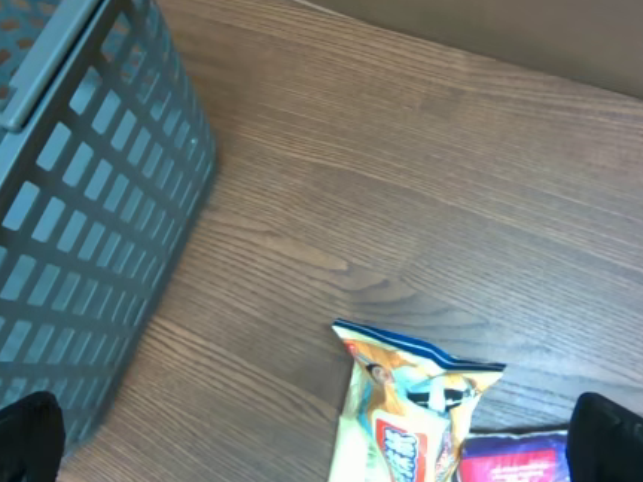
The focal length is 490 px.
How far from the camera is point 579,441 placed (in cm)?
8.5

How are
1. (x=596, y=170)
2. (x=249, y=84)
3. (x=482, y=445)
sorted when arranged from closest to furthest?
(x=482, y=445), (x=596, y=170), (x=249, y=84)

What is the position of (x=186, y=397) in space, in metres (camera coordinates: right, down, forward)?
(-0.124, 0.145, 0.439)

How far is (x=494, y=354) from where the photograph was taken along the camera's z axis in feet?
1.36

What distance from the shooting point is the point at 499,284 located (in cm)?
43.2

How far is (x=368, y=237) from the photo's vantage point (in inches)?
18.17

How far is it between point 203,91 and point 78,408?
1.141 ft

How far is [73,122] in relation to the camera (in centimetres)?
26.1

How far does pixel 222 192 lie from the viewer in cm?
49.7

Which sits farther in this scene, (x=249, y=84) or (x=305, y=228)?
(x=249, y=84)

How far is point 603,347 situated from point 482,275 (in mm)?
111

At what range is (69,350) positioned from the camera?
0.33 metres

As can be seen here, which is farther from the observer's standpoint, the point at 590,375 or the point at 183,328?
the point at 183,328

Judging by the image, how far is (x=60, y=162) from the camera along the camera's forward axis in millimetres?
261

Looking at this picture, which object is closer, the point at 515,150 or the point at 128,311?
the point at 128,311

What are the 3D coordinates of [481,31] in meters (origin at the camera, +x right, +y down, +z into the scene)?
(0.159, -0.209, 0.488)

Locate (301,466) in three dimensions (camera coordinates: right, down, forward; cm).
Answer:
(-1.7, 19.3, 40.9)

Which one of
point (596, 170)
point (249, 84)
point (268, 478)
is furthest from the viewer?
point (249, 84)

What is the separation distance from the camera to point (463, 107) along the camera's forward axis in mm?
488

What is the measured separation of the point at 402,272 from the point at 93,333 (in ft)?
0.87

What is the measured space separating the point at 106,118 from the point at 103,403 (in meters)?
0.26

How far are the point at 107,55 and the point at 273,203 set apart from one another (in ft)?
0.78

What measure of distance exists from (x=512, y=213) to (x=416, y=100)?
150 millimetres
